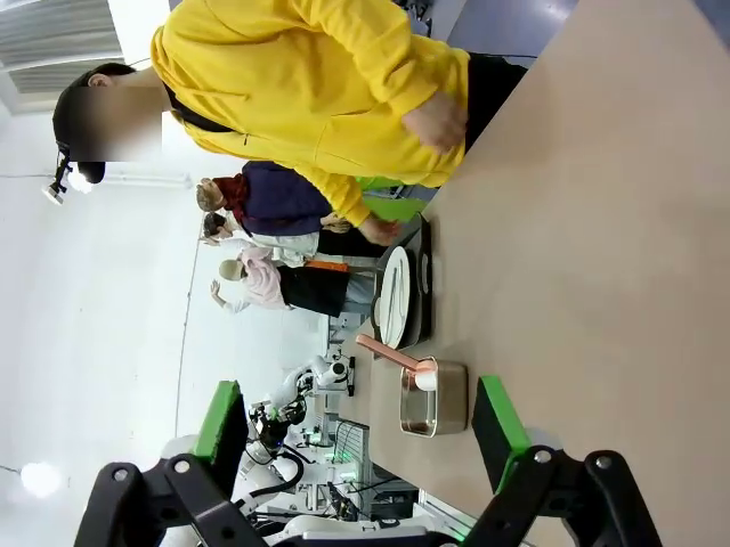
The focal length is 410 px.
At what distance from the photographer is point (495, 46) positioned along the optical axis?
2299 millimetres

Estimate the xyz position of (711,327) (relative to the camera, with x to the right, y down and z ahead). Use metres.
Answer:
(0.251, 0.034, 0.224)

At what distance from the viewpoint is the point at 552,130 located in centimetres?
45.1

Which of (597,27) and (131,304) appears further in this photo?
(131,304)

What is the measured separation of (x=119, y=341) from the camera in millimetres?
4222

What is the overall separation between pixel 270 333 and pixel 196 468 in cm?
491.5

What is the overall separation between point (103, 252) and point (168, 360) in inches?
63.21

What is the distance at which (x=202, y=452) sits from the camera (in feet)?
0.324

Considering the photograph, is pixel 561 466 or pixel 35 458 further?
pixel 35 458

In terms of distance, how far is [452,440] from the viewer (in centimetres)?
63.2

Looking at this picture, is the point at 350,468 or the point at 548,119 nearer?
the point at 548,119

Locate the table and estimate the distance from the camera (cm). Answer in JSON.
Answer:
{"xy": [593, 228], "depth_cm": 37.4}

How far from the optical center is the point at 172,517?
0.288 ft

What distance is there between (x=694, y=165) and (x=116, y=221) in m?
5.559

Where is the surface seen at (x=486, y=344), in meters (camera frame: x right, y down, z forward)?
(0.173, 0.092, 0.576)

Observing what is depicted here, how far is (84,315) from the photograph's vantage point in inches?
163.46

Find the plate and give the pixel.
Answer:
(394, 296)

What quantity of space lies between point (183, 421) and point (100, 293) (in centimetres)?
182.5

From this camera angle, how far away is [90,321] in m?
4.163
